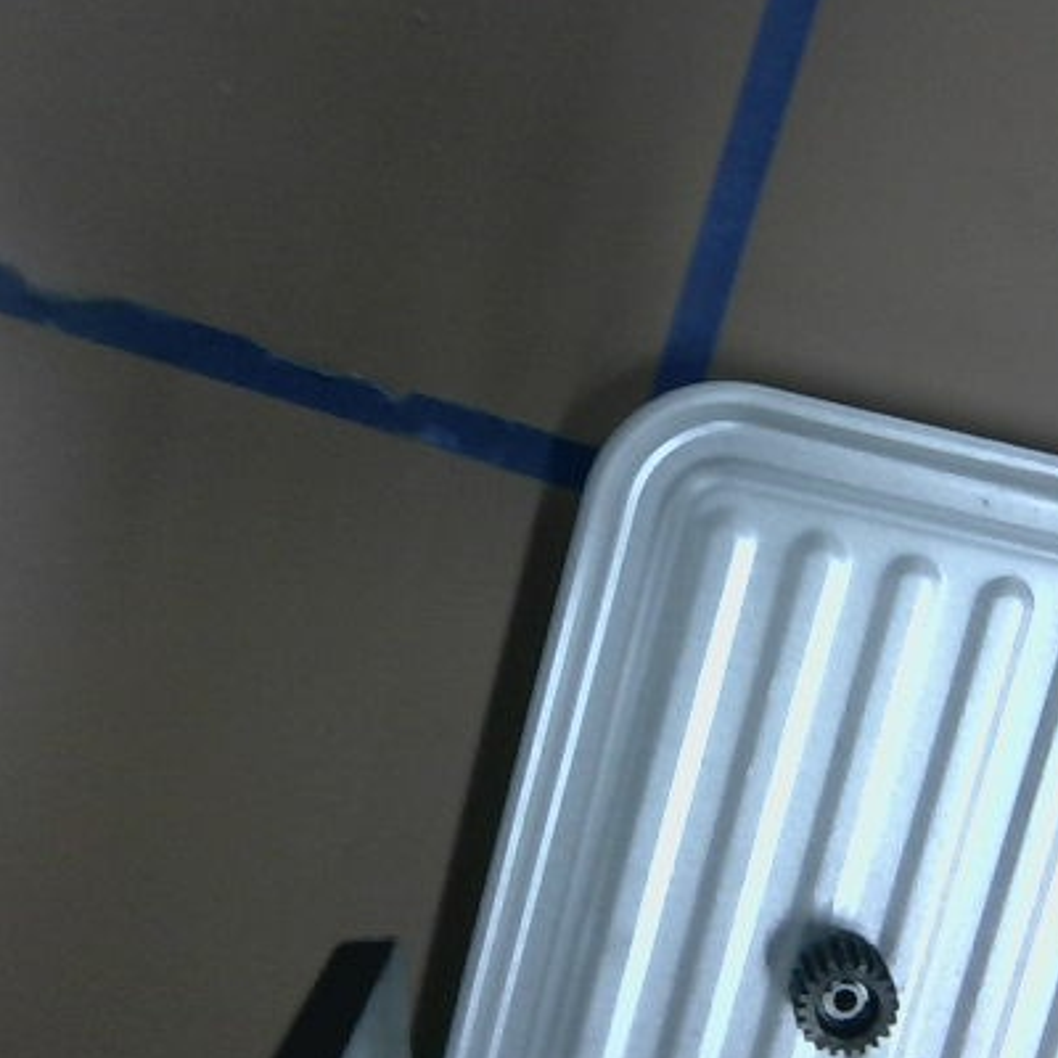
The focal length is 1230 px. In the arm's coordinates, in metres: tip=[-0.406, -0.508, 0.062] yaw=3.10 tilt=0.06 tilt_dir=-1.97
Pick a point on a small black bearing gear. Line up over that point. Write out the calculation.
Small black bearing gear: at (842, 982)
Spot straight below the gripper: (735, 801)
Offset right in the picture ≈ 0.019 m
Offset up in the picture ≈ -0.034 m
Picture right, in the arm's axes = (cos(yaw), sin(yaw)) = (cos(3.10), sin(3.10)) = (-0.999, 0.042)
Picture up, in the arm's axes = (-sin(yaw), cos(yaw)) = (-0.042, -0.999)
Move = offset right × picture right + offset up × picture up = 0.019 × (-0.999, 0.042) + (-0.034) × (-0.042, -0.999) = (-0.018, 0.035) m
New position = tip + move = (-0.406, -0.508) + (-0.018, 0.035) = (-0.424, -0.473) m
Distance to move = √((-0.018)² + 0.035²) = 0.039 m
Lined up before the move (within 0.02 m)? 0.039 ≥ 0.02, so no
